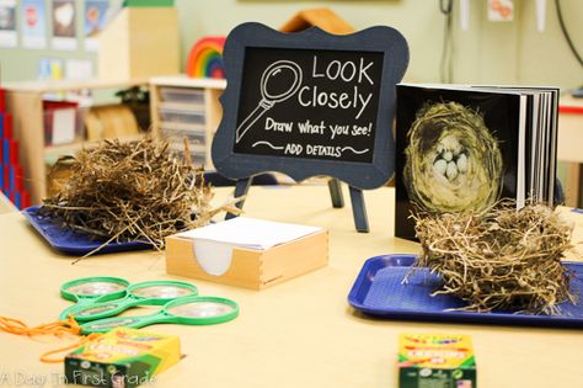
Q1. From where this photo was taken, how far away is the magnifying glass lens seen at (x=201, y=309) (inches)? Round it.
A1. Roughly 59 in.

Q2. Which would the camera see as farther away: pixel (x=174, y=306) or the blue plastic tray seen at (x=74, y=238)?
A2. The blue plastic tray seen at (x=74, y=238).

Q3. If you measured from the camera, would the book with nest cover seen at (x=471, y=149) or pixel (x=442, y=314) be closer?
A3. Pixel (x=442, y=314).

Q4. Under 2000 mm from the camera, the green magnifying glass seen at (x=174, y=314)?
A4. Yes.

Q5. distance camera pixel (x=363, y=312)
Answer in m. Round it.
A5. Roughly 1.47 m.

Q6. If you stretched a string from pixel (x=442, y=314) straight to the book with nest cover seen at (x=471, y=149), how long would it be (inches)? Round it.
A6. Roughly 12 in.

